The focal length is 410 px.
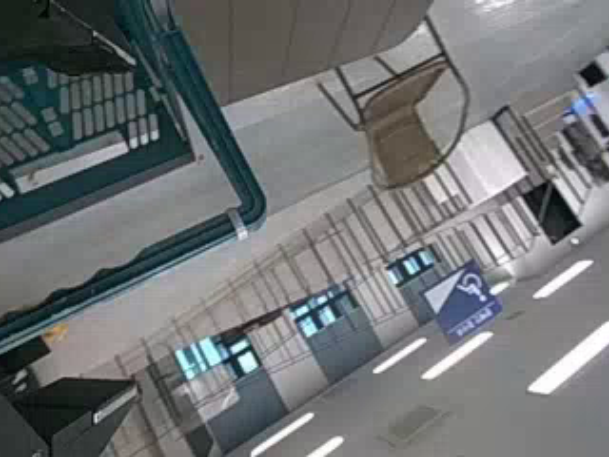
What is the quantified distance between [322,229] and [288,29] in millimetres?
4458

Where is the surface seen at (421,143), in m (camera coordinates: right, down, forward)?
(0.618, -0.447, 2.141)

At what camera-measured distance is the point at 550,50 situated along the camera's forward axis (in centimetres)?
380.0

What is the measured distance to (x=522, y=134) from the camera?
5336 millimetres

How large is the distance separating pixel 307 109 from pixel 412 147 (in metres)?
0.704

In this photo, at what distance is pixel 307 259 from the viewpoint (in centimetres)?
506.3

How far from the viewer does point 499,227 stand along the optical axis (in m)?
6.334

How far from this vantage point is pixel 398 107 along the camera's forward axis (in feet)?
6.603

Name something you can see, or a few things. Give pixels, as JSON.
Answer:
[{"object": "crate", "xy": [65, 115]}]

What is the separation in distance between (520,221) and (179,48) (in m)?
7.047

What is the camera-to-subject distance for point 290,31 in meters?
0.527

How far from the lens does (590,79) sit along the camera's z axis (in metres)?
5.053

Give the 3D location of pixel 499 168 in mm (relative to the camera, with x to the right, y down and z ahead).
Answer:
(2472, -762, 5053)

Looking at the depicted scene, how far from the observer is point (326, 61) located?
0.635 m

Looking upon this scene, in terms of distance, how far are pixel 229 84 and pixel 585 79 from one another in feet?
20.255
